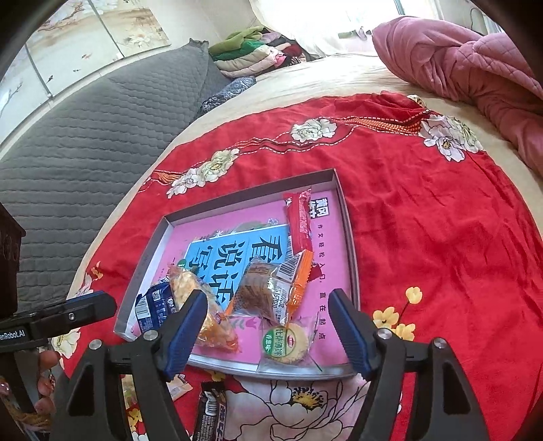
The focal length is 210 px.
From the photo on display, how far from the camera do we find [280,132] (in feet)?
1.330

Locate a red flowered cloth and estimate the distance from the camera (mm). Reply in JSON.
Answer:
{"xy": [441, 237], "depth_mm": 156}

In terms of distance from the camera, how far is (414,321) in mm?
132

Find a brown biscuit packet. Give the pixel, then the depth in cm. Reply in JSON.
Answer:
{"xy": [272, 292], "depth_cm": 15.6}

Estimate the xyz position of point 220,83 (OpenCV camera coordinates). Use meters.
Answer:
(-0.382, -1.212, 1.285)

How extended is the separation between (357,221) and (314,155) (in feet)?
0.505

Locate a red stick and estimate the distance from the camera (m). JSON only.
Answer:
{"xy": [299, 221], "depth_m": 0.212}

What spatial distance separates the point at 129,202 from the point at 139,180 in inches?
6.95

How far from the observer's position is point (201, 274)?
0.846 ft

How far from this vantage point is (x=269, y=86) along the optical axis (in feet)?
2.802

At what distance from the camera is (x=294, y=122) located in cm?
41.7

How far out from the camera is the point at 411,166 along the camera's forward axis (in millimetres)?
222

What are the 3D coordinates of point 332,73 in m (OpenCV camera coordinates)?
(0.281, -0.730, 0.679)

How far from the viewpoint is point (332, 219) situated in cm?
23.0

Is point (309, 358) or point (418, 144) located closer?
point (309, 358)

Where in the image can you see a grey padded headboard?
[85,136]

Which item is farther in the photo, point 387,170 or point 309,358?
point 387,170

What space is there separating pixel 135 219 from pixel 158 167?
25.4 centimetres

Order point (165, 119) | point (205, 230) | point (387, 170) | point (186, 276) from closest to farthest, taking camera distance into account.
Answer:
1. point (186, 276)
2. point (387, 170)
3. point (205, 230)
4. point (165, 119)

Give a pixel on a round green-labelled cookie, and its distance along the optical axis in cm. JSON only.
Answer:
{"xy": [285, 343], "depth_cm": 14.3}

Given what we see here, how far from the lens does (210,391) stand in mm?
137

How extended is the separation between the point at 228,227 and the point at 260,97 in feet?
2.374
